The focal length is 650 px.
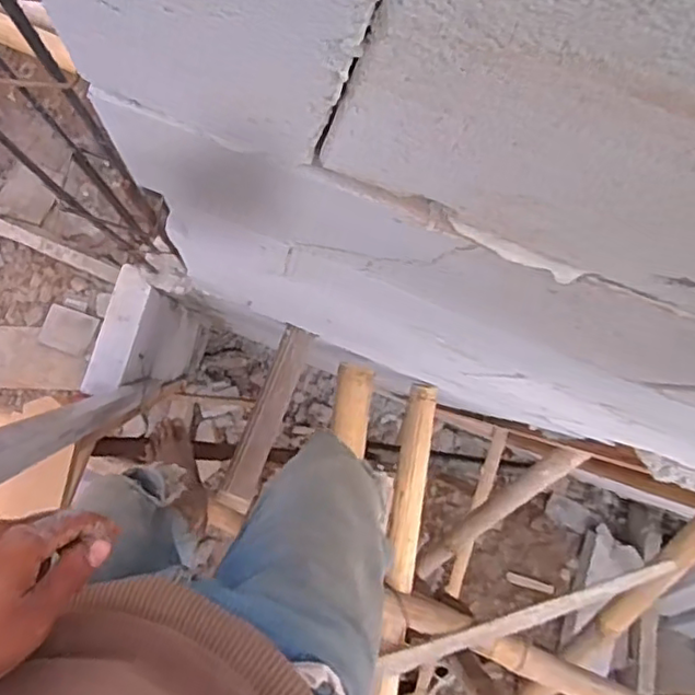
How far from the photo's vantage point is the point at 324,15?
17.8 centimetres

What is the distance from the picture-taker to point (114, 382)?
4.155 feet

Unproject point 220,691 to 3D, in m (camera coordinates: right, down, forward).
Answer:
(-0.080, 0.195, 0.420)

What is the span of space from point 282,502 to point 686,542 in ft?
3.398

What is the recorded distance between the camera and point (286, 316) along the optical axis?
121.0cm

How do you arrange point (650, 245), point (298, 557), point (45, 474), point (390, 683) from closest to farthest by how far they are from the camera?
point (650, 245) → point (298, 557) → point (45, 474) → point (390, 683)

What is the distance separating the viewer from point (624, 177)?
228mm

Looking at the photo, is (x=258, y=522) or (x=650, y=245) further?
(x=258, y=522)

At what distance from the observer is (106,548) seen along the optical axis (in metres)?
0.443

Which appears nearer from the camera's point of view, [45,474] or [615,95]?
[615,95]

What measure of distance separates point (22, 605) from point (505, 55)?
394 millimetres

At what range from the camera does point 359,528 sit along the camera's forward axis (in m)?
0.728

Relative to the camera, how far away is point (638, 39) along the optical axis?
0.156m

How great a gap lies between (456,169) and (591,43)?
0.102m

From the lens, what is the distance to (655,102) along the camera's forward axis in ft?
0.589

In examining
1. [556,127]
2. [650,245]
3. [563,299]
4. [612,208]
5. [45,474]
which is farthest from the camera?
[45,474]

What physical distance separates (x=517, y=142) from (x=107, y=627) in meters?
0.434

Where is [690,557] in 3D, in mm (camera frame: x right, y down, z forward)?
(623, 371, 1492)

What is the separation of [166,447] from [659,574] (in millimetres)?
959

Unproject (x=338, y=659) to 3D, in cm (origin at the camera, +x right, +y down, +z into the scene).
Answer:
(-1.7, 24.5, 60.0)

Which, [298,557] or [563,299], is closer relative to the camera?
[563,299]

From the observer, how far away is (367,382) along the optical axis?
4.306 feet

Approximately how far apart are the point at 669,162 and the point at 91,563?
0.395 m
